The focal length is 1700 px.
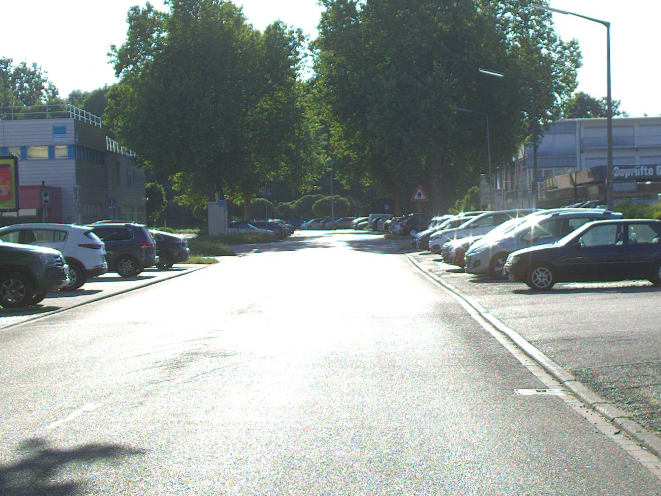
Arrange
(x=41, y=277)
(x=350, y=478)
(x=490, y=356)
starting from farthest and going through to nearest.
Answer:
(x=41, y=277)
(x=490, y=356)
(x=350, y=478)

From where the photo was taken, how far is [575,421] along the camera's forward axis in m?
13.7

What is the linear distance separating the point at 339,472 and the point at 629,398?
507 cm

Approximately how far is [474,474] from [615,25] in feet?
174

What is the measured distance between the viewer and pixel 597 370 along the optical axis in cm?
1775

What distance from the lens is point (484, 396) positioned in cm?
1592

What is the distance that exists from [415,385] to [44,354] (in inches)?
260

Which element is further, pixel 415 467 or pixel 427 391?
pixel 427 391

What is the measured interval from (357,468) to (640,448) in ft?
7.57

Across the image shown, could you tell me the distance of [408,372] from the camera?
18296 mm

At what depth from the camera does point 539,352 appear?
20.4 m

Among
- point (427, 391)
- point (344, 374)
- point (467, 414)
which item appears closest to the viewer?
point (467, 414)

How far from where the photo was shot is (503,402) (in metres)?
15.4

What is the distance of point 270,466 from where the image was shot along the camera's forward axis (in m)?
11.0

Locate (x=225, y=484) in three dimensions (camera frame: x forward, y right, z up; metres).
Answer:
(10.16, -0.62, -1.40)

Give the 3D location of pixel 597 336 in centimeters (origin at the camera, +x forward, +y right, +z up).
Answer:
(2203, 346, -114)

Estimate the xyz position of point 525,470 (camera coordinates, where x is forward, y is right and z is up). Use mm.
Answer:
(10955, 1259, -1422)

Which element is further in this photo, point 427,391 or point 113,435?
point 427,391

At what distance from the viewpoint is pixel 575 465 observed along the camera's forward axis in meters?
11.2

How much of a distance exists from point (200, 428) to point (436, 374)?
5.30m

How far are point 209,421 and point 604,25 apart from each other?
50696mm

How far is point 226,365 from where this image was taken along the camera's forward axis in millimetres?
18906

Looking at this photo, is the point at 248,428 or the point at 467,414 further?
the point at 467,414
